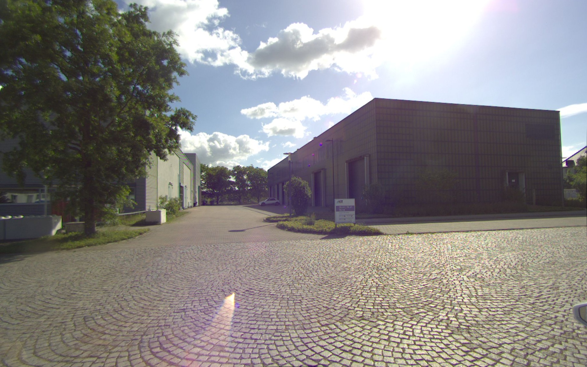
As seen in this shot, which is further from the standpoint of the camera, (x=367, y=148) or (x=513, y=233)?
(x=367, y=148)

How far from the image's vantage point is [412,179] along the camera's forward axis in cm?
2915

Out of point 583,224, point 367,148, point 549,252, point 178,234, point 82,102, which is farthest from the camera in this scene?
point 367,148

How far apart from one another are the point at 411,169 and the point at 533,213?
1131 cm

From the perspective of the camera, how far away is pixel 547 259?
669 centimetres

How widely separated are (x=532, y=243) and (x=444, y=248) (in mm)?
3049

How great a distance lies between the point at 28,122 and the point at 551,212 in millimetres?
27422

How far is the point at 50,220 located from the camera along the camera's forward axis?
1238 centimetres

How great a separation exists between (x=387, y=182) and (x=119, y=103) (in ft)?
77.4

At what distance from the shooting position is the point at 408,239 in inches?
385

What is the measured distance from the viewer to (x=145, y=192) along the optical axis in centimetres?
2345

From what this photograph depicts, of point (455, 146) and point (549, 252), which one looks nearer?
point (549, 252)

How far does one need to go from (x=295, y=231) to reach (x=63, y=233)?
9.45m

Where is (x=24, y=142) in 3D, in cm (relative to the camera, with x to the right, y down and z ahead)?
(-888, -136, 984)

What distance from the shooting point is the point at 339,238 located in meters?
10.5

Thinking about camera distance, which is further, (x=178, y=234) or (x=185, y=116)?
(x=185, y=116)

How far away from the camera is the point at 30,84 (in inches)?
341

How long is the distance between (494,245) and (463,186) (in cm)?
2487

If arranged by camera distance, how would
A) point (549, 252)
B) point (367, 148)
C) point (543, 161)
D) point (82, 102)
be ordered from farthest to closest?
point (543, 161), point (367, 148), point (82, 102), point (549, 252)

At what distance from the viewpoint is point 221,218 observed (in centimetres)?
2005

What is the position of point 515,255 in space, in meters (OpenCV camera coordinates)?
(5.31, 1.62, 7.29)

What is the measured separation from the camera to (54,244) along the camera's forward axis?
9.56 metres

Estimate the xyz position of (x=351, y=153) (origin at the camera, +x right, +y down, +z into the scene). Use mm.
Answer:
(6230, -3479, 33585)
